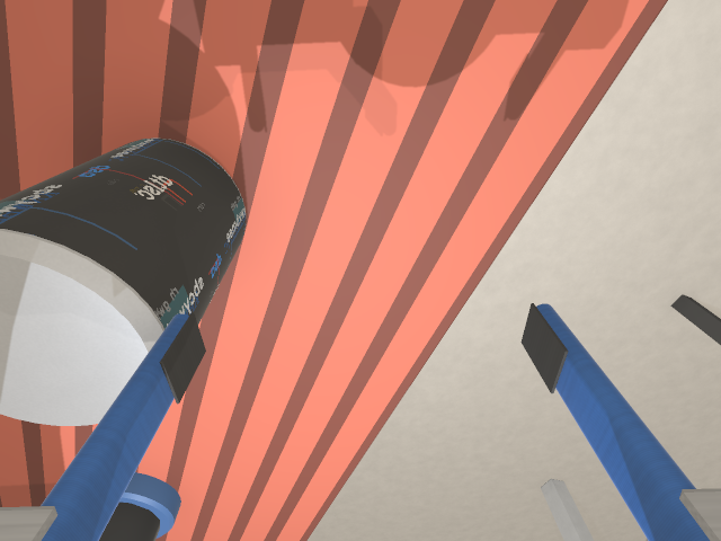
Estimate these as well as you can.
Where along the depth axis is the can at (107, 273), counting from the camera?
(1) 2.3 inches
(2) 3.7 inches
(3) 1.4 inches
2
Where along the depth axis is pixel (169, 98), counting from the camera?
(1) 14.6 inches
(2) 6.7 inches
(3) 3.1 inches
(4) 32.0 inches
2
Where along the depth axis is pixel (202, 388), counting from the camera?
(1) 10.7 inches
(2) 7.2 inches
1
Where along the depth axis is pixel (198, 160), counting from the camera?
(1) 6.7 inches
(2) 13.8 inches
1
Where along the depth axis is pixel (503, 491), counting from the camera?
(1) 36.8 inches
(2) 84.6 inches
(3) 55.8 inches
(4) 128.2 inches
2
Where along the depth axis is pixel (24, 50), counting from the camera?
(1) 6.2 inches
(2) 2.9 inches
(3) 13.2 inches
1
